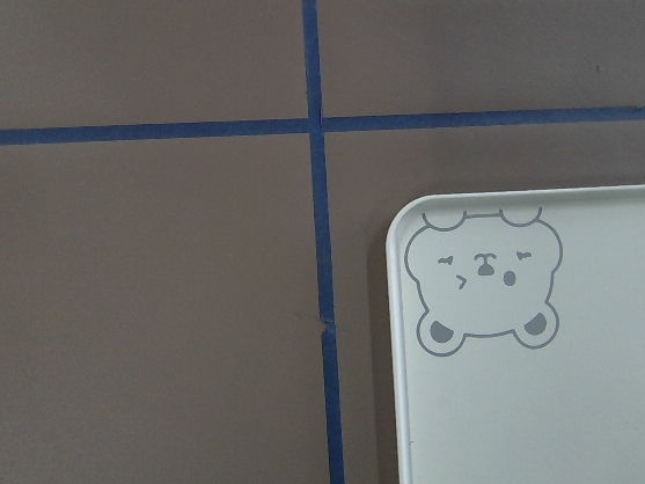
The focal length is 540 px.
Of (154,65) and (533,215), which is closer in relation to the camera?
(154,65)

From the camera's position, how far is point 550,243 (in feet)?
1.25

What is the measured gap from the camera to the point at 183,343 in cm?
35.4

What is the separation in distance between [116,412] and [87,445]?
2.7 centimetres

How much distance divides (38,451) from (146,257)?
0.461 ft

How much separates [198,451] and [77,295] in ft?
0.42

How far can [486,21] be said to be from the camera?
0.38 metres

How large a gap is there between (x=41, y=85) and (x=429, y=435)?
345mm

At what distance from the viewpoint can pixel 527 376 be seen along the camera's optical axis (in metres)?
0.38

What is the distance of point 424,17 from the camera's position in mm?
370

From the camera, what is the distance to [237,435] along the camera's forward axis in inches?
14.10

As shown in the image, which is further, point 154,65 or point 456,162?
point 456,162

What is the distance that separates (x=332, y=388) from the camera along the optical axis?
365mm

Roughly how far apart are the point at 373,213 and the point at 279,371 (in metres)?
0.12

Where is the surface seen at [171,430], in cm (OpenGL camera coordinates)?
(-9.8, -12.3, -35.3)

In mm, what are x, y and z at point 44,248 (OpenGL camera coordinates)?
(-178, -4, -343)

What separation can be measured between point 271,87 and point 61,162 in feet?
0.47

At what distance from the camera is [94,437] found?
348 millimetres

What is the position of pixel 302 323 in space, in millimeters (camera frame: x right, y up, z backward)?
(-13, -55, -362)

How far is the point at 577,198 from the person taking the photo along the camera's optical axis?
0.38m
